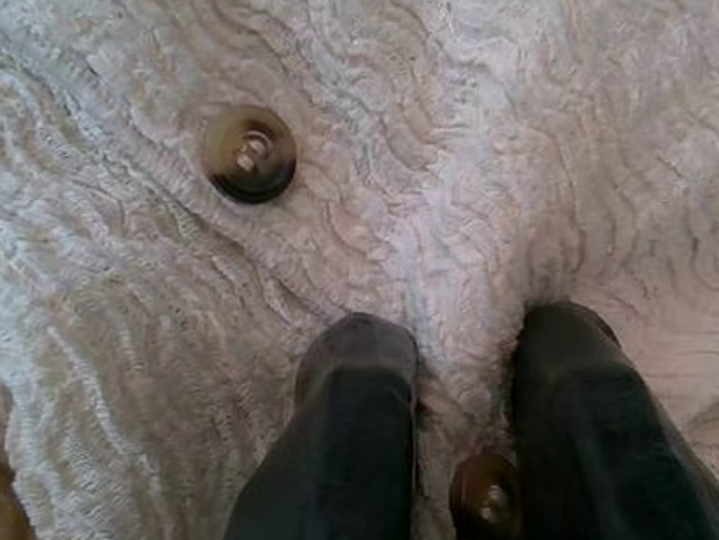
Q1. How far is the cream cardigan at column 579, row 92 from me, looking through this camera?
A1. ~9.5 cm.

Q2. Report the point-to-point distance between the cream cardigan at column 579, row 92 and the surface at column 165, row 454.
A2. ~7.0 cm.

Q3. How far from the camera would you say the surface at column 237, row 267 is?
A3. ~8.7 cm.

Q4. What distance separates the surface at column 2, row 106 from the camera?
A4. ~8.8 cm.

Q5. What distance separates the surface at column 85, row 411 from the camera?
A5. ~7.8 cm.

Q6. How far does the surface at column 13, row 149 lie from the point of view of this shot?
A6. ~8.7 cm.

